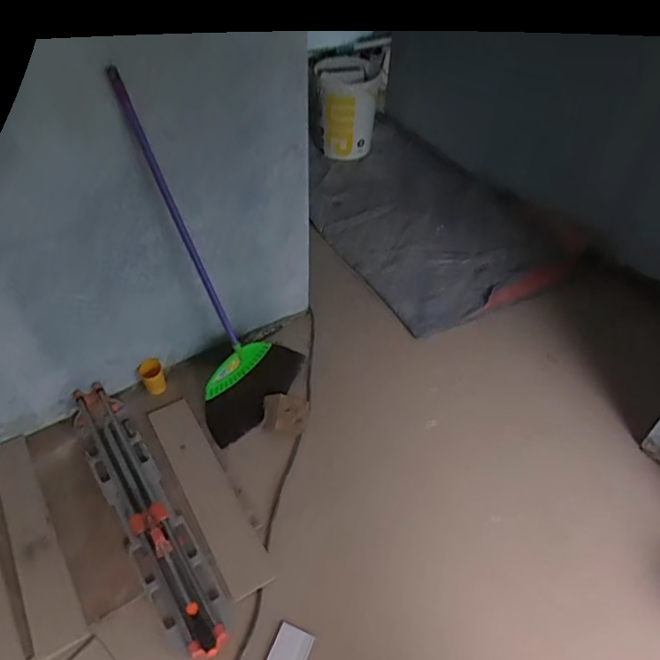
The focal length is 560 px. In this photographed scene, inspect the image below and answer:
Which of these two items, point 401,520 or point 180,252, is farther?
point 401,520

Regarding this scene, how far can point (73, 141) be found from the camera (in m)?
1.160

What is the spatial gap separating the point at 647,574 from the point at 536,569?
26.9 centimetres

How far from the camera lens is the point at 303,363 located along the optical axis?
1.711 m

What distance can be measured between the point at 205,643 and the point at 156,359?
750mm

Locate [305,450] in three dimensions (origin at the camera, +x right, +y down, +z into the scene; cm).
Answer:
(-6.9, 34.1, 158.6)

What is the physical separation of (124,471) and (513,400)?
3.850ft

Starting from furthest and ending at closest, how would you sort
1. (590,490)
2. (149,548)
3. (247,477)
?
(590,490), (247,477), (149,548)

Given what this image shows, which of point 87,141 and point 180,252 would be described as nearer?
point 87,141

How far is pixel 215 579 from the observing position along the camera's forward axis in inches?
51.30

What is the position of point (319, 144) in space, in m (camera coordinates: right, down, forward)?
(-0.048, -0.869, 2.633)

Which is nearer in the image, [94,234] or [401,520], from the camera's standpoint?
[94,234]

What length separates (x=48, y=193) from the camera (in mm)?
1218

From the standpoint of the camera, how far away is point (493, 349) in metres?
1.906

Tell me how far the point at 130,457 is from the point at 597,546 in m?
1.257

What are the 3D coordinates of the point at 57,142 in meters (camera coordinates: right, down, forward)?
(-0.560, -0.385, 1.156)

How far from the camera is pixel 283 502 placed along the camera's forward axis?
1.510 meters

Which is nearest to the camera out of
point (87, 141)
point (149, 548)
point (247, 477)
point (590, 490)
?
point (87, 141)

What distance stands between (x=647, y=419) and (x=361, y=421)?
3.354 feet

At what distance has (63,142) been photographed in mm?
1159

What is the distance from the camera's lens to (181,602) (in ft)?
4.091

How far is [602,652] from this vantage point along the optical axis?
137.0cm

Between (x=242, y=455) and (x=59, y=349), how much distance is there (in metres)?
0.544
